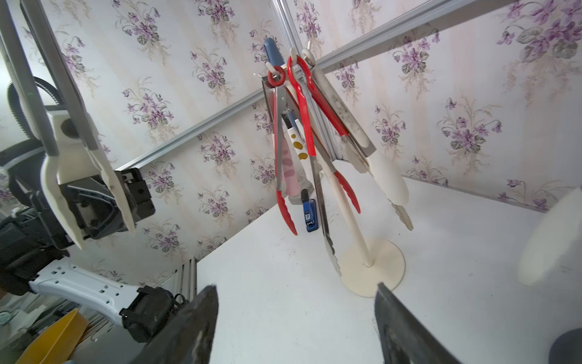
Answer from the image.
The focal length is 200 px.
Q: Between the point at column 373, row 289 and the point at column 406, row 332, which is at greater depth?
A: point at column 373, row 289
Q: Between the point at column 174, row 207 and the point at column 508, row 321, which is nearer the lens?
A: point at column 508, row 321
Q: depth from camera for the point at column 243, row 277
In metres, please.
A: 0.59
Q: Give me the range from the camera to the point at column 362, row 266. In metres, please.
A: 0.45
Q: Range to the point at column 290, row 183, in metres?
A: 0.35
